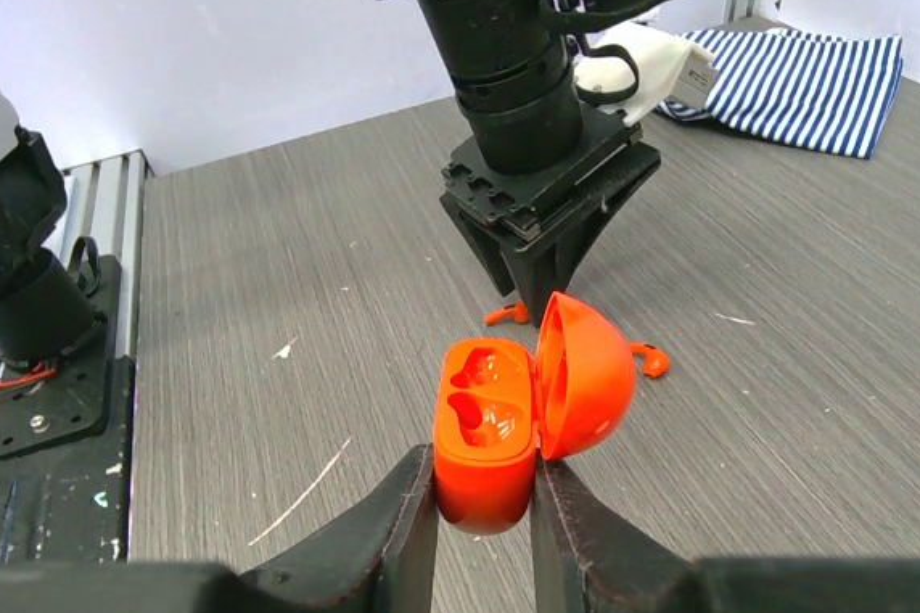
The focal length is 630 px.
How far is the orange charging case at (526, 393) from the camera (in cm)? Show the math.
Physical size ~ 4.6 cm
Endpoints: (436, 480), (605, 319)
Size in pixels = sqrt((605 - 436)**2 + (480 - 319)**2) = 233 px
Depth = focal length * physical size / size in pixels = 630 * 4.6 / 233 = 12.4 cm
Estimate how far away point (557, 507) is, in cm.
10.3
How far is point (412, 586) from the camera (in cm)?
10.2
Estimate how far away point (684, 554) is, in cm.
29.4
